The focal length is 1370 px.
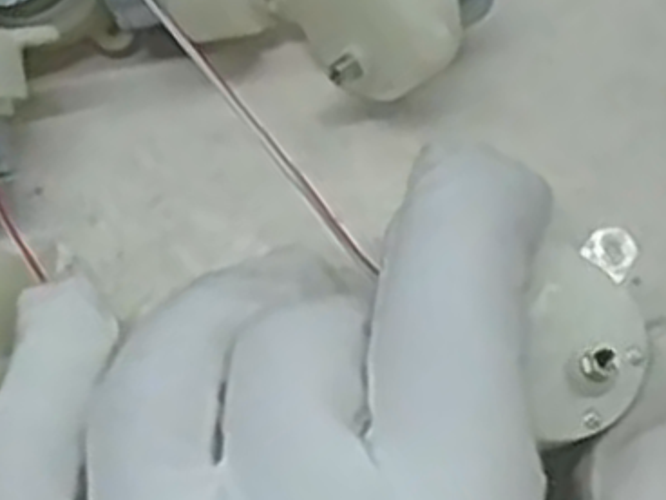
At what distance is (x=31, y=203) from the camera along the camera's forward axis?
25.2 cm

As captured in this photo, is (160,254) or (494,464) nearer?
(494,464)

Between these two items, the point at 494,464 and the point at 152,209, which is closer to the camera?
the point at 494,464

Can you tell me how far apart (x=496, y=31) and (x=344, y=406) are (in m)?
0.10

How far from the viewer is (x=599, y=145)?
0.845 feet

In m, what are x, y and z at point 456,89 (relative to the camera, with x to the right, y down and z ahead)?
(0.024, -0.031, 0.261)

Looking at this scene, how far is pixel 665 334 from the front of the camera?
225 mm

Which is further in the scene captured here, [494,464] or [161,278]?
[161,278]

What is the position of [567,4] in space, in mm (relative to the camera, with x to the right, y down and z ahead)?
(46, -48, 266)

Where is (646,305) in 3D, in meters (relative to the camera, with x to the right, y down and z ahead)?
(0.056, 0.010, 0.247)

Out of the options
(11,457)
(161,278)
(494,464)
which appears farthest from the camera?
(161,278)

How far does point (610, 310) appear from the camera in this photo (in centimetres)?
22.3

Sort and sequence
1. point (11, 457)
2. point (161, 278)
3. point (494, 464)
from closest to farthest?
point (494, 464) → point (11, 457) → point (161, 278)

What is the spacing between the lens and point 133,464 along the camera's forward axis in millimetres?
201

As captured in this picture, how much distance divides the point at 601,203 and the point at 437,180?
50mm

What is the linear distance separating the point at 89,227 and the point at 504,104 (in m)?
0.08

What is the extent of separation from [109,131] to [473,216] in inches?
3.17

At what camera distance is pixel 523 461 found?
196mm

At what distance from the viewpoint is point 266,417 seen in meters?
0.20

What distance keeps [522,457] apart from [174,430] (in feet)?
0.17

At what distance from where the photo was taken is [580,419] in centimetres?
21.6

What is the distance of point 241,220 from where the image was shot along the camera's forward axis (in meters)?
0.25

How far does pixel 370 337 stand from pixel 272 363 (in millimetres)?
15
